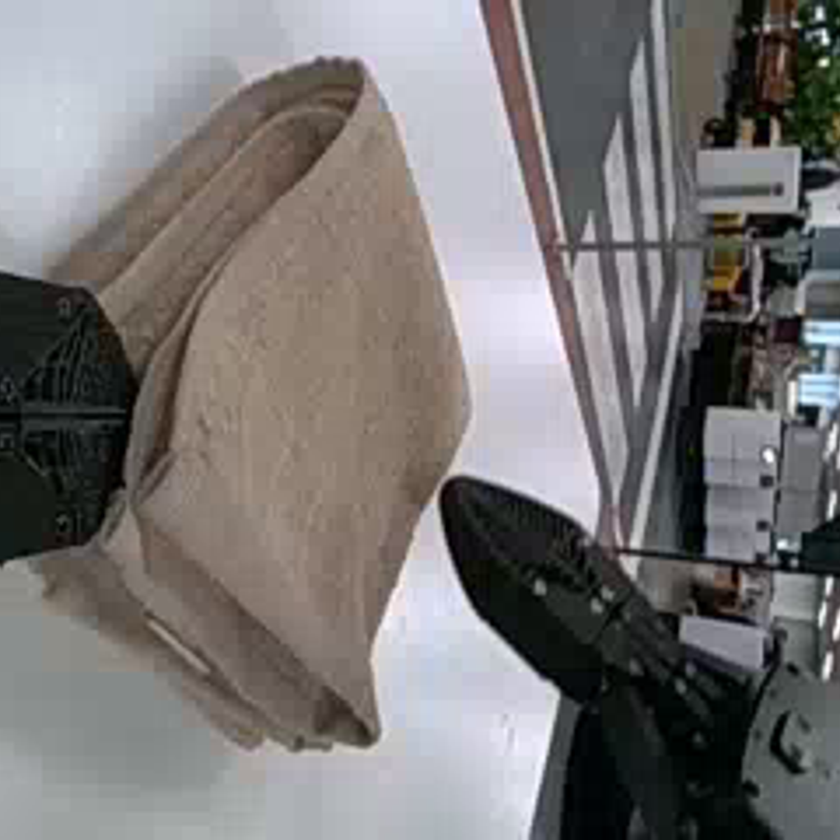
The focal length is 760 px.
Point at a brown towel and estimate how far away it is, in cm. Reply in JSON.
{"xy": [260, 267], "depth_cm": 22.0}
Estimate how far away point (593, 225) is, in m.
4.103
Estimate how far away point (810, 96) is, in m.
8.916
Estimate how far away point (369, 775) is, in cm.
40.6
